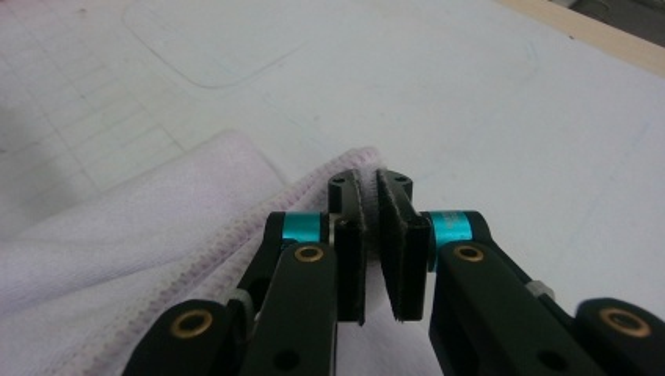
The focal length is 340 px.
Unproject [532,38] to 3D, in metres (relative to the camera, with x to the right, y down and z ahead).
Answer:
(0.149, -0.111, 0.251)

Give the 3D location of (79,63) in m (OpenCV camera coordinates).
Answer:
(-0.179, -0.088, 0.240)

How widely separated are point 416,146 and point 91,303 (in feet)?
0.566

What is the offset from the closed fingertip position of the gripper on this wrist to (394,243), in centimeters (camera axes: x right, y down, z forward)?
(0.7, 0.7, -2.8)

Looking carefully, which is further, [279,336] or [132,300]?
[132,300]

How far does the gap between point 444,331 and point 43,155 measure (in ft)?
0.760

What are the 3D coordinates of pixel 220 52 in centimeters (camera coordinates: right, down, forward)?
(-8.0, -9.7, 24.4)

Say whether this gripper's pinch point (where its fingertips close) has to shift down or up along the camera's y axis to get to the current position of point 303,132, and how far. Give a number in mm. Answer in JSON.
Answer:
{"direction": "up", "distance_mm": 39}

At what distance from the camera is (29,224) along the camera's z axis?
0.561ft

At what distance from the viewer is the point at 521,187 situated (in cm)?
18.1

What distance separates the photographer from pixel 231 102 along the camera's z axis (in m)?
0.217

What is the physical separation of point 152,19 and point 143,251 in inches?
8.08

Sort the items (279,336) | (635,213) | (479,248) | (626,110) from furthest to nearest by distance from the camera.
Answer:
(626,110), (635,213), (479,248), (279,336)

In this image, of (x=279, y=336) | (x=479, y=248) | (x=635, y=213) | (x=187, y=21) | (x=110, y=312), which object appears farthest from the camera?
(x=187, y=21)

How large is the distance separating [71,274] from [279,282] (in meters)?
0.128

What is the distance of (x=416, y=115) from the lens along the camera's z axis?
209 millimetres

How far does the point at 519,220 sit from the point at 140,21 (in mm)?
302

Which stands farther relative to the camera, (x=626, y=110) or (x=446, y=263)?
(x=626, y=110)

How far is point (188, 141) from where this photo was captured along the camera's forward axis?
0.199 m

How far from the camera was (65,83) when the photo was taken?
22.8 cm

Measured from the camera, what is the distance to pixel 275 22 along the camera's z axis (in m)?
0.264

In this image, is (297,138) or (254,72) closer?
(297,138)

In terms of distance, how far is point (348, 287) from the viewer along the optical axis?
0.080m

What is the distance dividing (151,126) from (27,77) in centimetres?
10.8

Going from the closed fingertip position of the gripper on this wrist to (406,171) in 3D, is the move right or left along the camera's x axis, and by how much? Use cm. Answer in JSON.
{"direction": "right", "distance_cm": 3.2}

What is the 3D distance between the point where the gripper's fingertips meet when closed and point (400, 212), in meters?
0.030

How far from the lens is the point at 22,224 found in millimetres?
171
